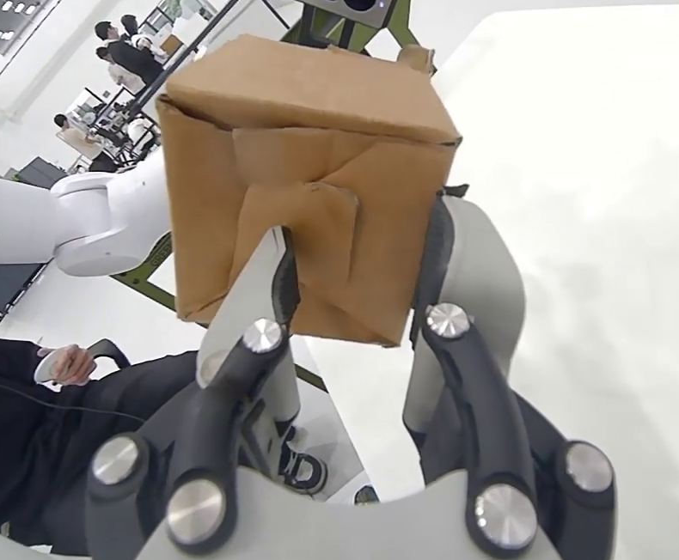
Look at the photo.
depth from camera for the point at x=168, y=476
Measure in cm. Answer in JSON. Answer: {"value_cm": 7.0}
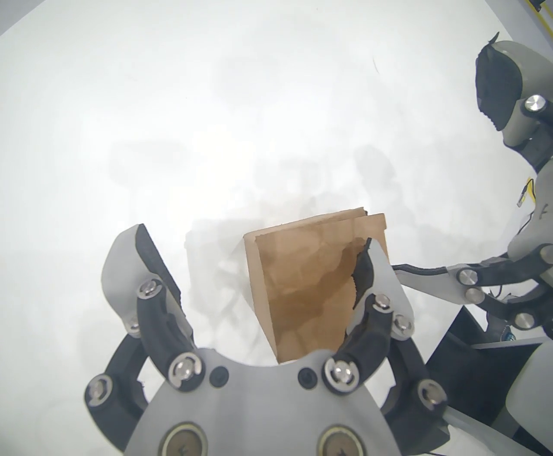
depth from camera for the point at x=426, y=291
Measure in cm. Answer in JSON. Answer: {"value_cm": 11.7}
